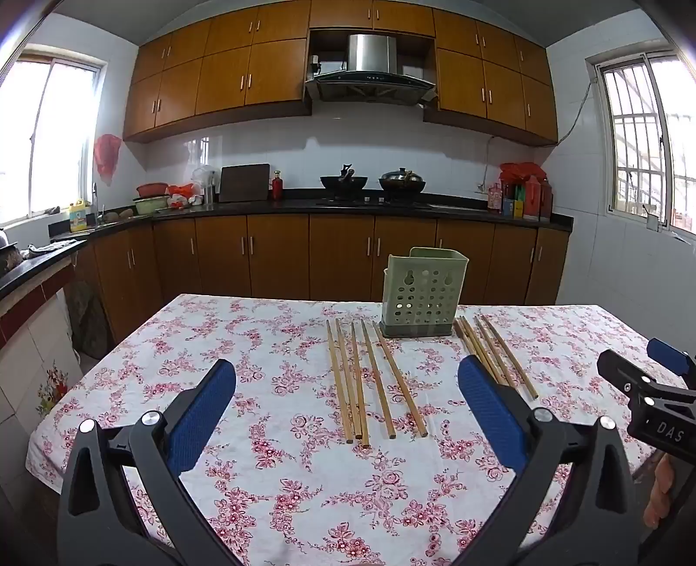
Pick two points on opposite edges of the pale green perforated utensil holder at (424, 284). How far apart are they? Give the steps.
Physical size ≈ 15.7 cm
Opposite edges: (419, 336), (428, 247)
Size in the image = √((428 − 419)² + (336 − 247)²) = 89 px
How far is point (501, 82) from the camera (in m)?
1.349
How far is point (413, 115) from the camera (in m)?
1.809
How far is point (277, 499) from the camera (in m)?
0.172
